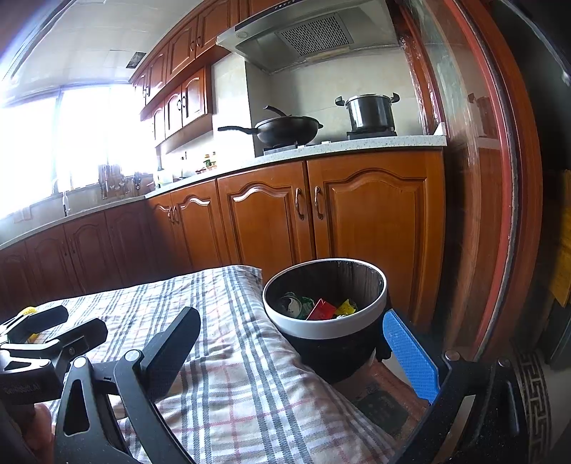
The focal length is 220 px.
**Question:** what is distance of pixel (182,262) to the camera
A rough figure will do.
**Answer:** 131cm or so.

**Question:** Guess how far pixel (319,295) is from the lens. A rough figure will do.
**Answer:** Depth: 44cm.

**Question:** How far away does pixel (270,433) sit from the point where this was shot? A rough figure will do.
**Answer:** 13cm.

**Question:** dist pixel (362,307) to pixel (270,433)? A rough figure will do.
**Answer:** About 32cm, straight-line.

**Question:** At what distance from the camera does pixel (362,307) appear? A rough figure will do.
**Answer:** It's about 41cm away.

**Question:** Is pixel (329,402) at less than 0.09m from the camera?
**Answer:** No.

